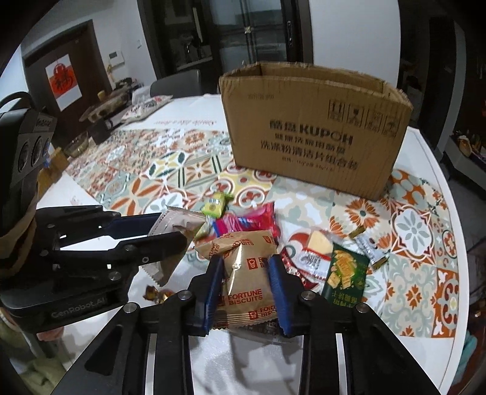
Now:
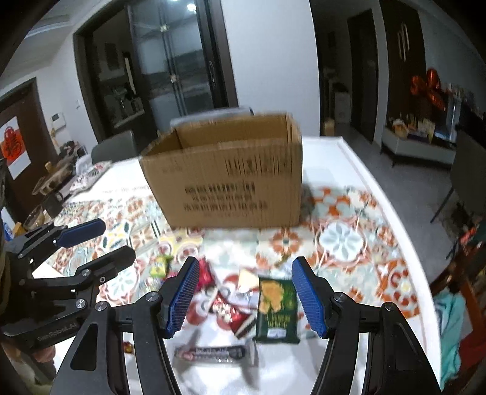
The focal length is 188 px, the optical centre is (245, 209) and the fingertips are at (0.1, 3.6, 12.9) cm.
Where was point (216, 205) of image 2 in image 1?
[300, 150]
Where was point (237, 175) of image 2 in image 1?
[338, 121]
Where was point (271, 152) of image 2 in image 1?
[382, 106]
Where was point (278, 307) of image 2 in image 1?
[348, 284]
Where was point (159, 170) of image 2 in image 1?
[244, 93]
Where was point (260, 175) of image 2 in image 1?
[363, 128]
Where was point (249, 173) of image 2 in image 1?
[351, 122]
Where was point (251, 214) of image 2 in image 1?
[336, 171]
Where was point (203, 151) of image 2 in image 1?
[307, 81]
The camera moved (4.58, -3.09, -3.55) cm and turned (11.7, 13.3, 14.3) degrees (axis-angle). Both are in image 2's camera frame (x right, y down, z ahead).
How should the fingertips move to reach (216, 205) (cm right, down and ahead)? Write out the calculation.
In image 1: (300, 150)
Lens distortion: too large to triangulate
Depth ≈ 28.1 cm
Right of the camera ≈ -4.5 cm
Down from the camera ≈ -0.6 cm
Offset = (right, down, depth) − fingertips = (-4.5, -0.6, 28.1) − (0.1, 3.6, 12.9) = (-4.6, -4.2, 15.2) cm
Between the fingers? no
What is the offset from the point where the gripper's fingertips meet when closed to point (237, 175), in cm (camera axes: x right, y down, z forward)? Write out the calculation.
In image 1: (338, 121)
Lens distortion: too large to triangulate
Depth ≈ 23.9 cm
Right of the camera = (x − centre x) × depth ÷ focal length = (237 − 245) × 23.9 ÷ 188 = -1.0 cm
Down from the camera = (y − centre y) × depth ÷ focal length = (175 − 209) × 23.9 ÷ 188 = -4.3 cm
Offset = (right, down, depth) − fingertips = (-1.0, -4.3, 23.9) − (0.1, 3.6, 12.9) = (-1.1, -7.9, 11.0) cm
Between the fingers? no
